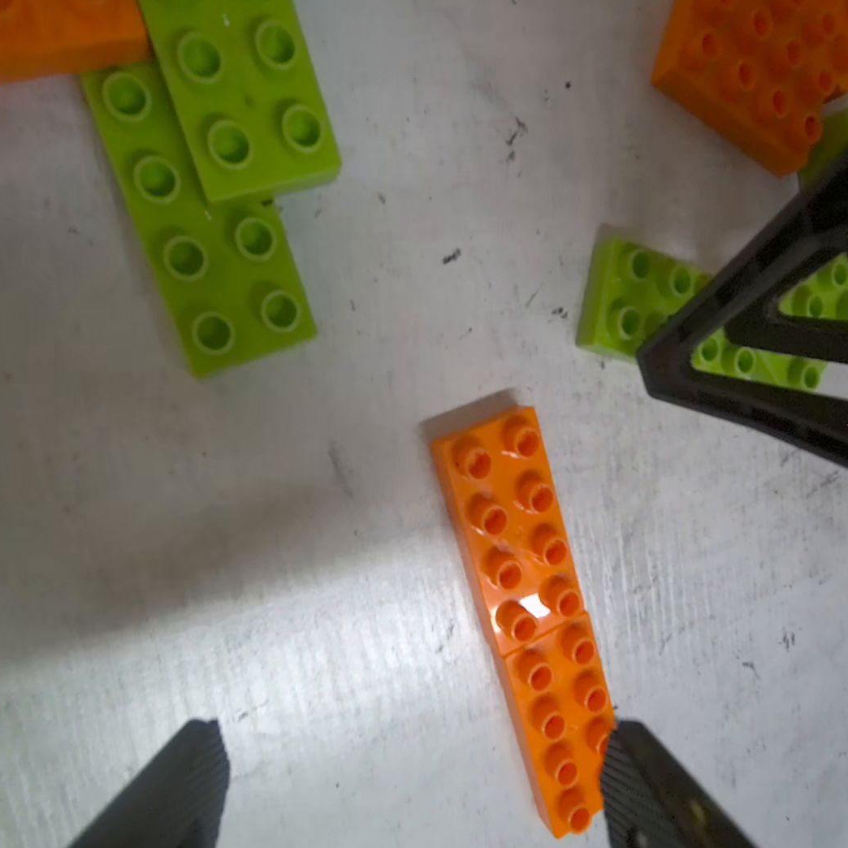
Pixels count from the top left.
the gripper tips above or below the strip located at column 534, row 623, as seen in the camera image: Below.
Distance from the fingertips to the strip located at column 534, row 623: 72 millimeters.
